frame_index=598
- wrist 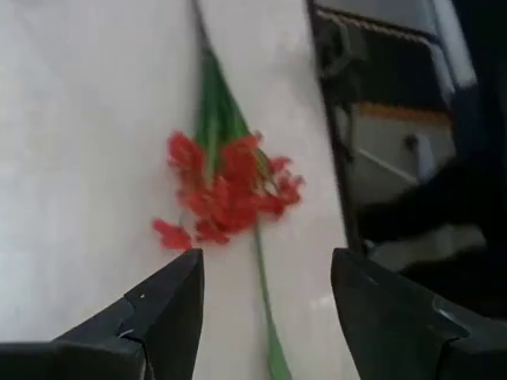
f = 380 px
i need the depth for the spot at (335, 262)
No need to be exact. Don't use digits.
Four inches.
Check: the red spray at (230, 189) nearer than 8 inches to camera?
No.
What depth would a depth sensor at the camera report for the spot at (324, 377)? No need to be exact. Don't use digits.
Twelve inches.
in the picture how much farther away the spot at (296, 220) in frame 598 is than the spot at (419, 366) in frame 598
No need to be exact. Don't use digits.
Eleven inches.
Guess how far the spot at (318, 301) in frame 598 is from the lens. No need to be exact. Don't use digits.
Thirteen inches.
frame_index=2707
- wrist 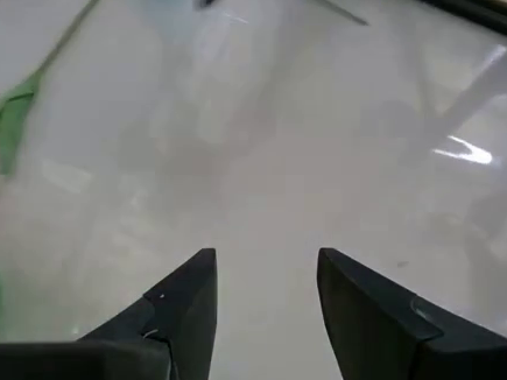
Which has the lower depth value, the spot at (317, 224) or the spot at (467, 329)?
The spot at (467, 329).
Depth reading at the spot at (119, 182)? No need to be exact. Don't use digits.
Thirteen inches.
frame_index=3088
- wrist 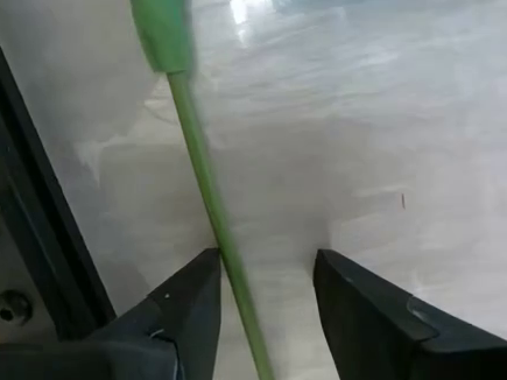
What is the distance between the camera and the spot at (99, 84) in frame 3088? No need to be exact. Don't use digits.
Four inches.
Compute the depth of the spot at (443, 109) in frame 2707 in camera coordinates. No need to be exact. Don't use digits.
Twenty inches.
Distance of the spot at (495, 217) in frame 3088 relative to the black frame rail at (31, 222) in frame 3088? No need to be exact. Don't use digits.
Five inches.
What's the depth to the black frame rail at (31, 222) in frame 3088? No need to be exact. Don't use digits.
Three inches.
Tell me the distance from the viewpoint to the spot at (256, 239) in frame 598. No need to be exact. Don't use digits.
Thirteen inches.
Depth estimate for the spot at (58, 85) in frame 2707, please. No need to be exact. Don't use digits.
Fourteen inches.
